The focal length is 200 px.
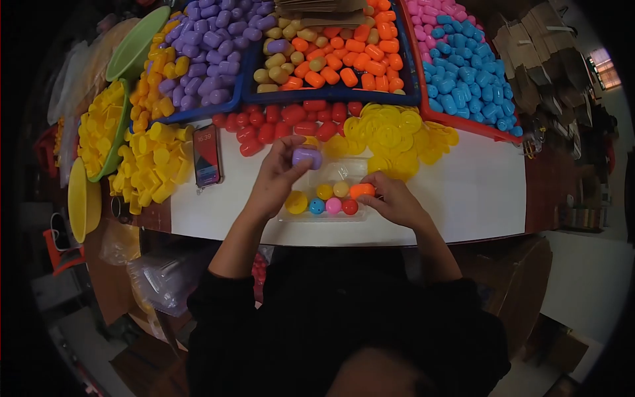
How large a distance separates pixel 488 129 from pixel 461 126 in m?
0.106

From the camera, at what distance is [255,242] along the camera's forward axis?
0.292 m

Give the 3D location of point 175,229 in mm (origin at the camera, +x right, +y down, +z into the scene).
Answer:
(-407, 84, 412)

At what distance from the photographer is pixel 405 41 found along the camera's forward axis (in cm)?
36.2

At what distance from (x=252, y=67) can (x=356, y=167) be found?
1.073ft

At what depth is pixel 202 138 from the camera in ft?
1.322

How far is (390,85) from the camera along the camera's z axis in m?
0.404

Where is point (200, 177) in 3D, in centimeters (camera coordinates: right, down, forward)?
(-30.2, -4.6, 39.9)

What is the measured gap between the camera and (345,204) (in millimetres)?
384

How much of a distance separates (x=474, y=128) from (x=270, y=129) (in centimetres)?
48.8

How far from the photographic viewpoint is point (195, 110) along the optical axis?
0.355m

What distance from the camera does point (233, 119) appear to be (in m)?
0.383

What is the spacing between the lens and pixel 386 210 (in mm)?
323

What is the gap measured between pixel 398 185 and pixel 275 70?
33.4cm

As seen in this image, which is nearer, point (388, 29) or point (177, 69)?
point (177, 69)

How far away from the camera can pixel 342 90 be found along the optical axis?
1.322 feet

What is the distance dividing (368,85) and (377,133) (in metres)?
0.132

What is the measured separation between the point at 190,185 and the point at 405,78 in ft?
1.867

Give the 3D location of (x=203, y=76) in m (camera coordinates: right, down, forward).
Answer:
(-0.289, -0.273, 0.331)
